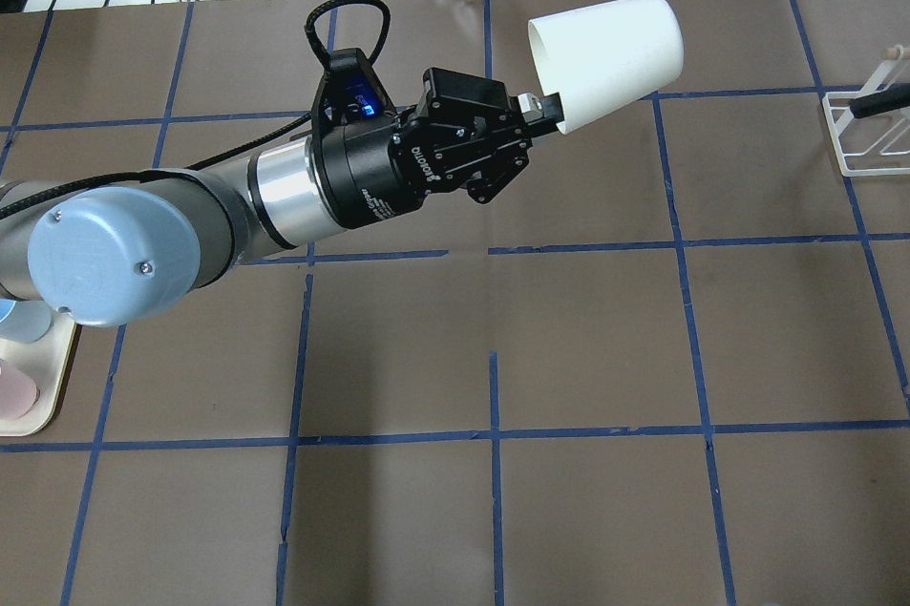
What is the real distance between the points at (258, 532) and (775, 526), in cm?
57.4
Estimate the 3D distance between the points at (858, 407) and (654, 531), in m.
0.281
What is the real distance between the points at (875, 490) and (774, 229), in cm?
32.8
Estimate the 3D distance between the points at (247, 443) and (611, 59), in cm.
62.9
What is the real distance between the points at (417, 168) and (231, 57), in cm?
70.7
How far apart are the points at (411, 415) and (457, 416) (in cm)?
5.6
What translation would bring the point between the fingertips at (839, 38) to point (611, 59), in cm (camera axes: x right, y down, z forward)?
-14.2, 1.5, -0.5
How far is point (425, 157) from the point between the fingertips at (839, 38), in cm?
27.5
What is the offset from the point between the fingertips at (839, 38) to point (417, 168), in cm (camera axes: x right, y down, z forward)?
-26.6, 7.0, 7.0
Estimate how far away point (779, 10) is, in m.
1.025
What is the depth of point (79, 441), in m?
0.806
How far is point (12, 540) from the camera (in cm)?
76.7
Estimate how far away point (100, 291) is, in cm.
36.2
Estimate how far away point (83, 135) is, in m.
0.999
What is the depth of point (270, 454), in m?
0.791
